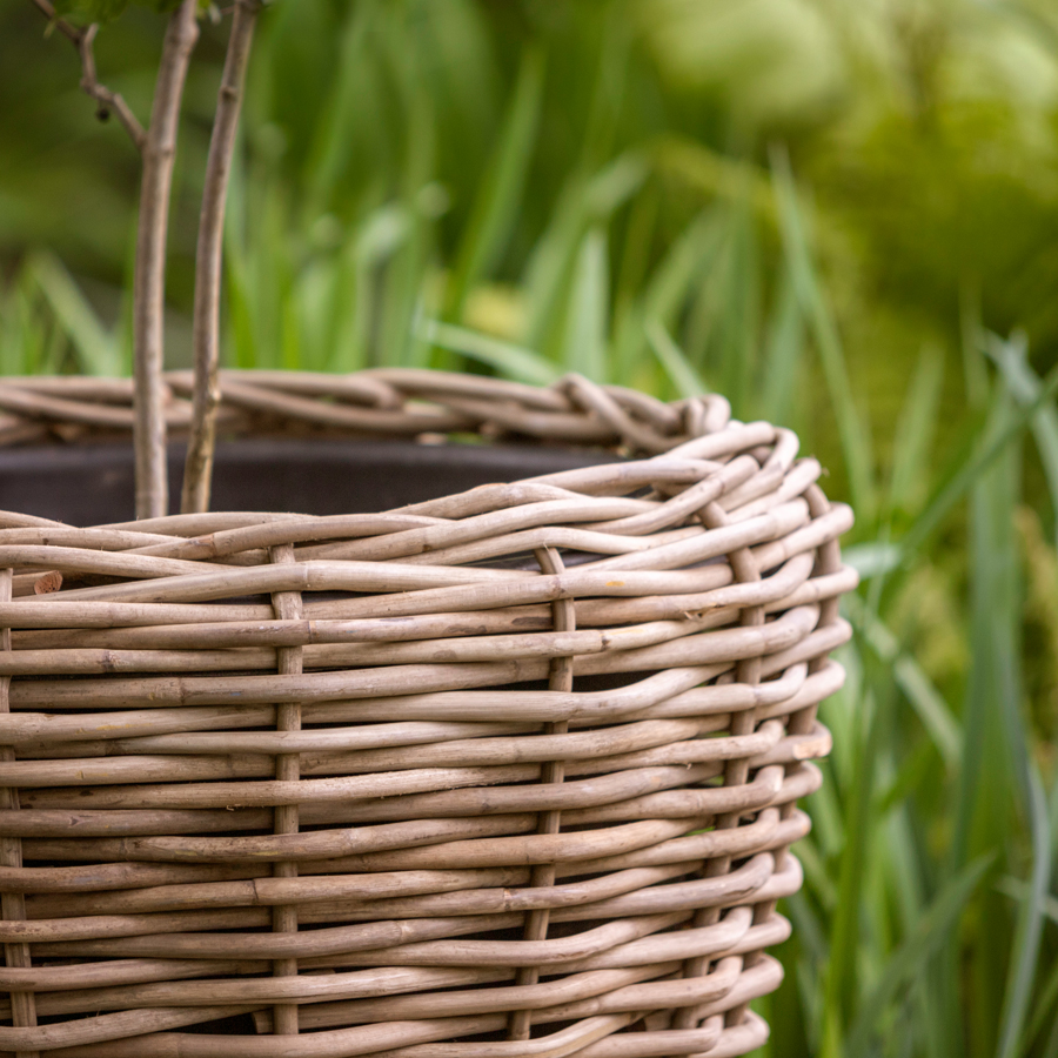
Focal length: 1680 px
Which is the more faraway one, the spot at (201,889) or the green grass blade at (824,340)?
the green grass blade at (824,340)
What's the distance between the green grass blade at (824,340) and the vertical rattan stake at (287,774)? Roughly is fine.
56 cm
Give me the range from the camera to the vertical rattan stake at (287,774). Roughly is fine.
56 cm
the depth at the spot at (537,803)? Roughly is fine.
58 cm
